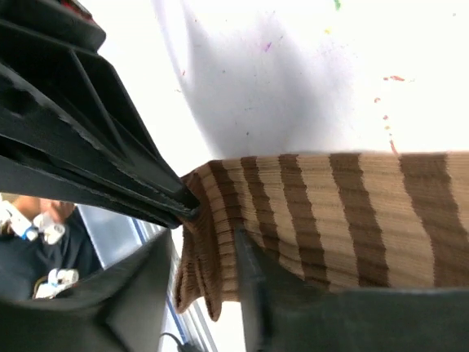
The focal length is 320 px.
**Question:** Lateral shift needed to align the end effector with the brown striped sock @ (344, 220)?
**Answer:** Right: 4.9 cm.

